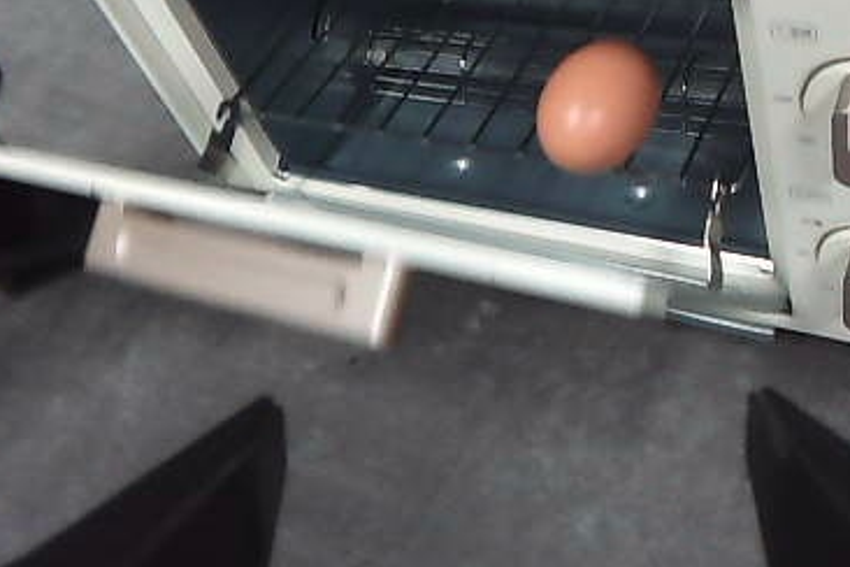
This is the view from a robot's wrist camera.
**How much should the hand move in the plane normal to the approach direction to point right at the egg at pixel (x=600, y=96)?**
0.032 metres to the right / 0.042 metres down.

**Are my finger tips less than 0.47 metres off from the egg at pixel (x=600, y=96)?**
Yes.

